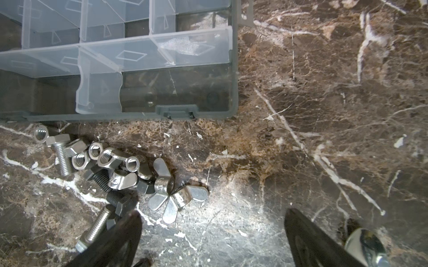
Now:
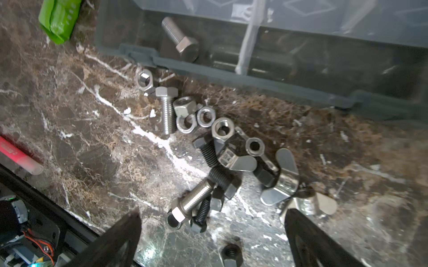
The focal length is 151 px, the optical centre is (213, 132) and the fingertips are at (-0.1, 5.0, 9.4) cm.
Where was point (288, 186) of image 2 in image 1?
[161, 188]
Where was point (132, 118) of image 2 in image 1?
[40, 170]
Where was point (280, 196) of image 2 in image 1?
[161, 198]
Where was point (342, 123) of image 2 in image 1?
[196, 126]
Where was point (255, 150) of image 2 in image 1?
[134, 166]
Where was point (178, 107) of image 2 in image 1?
[65, 150]
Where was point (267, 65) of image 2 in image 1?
[136, 97]
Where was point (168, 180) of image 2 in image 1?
[79, 218]
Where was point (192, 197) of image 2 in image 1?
[95, 226]
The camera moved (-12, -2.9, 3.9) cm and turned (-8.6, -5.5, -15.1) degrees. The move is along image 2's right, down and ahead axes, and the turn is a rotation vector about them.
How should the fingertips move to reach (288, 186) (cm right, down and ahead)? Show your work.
Same point in image 1: (161, 188)
Lens distortion: small
With the camera's turn undone = (161, 188) rotated by (8.6, 5.5, 15.1) degrees = (169, 150)
Parallax in x = 169 - 288 = -119 px
Pixels from centre = 169 - 213 = -44 px
Depth = (focal length · move right - pixels from centre · move ahead) / parallax = (151 · (-12) - (-44) · 3.9) / (-119) = (-1812 - (-171.6)) / (-119) = -1640.4 / (-119) = 13.8 cm
Right of the camera ≈ 6.8 cm
Down from the camera ≈ 4.7 cm
From the fingertips = (right, down, depth) - fingertips = (6.8, 4.7, 13.8) - (-0.1, 5.0, 9.4) = (6.9, -0.3, 4.4) cm
Between the fingers? no
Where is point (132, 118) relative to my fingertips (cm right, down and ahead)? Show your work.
Same point in image 1: (40, 170)
Lens distortion: small
With the camera's turn undone = (40, 170) rotated by (8.6, 5.5, 15.1) degrees = (70, 105)
Parallax in x = 70 - 132 = -62 px
Pixels from centre = 70 - 213 = -143 px
Depth = (focal length · move right - pixels from centre · move ahead) / parallax = (151 · (-12) - (-143) · 3.9) / (-62) = (-1812 - (-557.7)) / (-62) = -1254.3 / (-62) = 20.2 cm
Right of the camera = (x - centre x) · depth / focal length = (132 - 213) · 20.2 / 151 = -10.8 cm
Down from the camera = (y - centre y) · depth / focal length = (118 - 132) · 20.2 / 151 = -1.9 cm
From the fingertips = (right, down, depth) - fingertips = (-10.8, -1.9, 20.2) - (-0.1, 5.0, 9.4) = (-10.7, -6.9, 10.8) cm
Between the fingers? no
